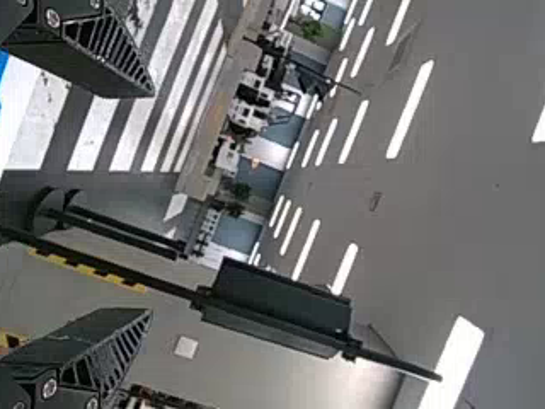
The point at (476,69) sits 3.15 m from the camera.
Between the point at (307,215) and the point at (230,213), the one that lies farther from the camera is the point at (230,213).
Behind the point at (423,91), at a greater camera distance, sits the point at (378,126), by 1.04 m.
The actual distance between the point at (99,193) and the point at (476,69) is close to 3.43 m.
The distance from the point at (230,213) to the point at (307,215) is 5.15 m.
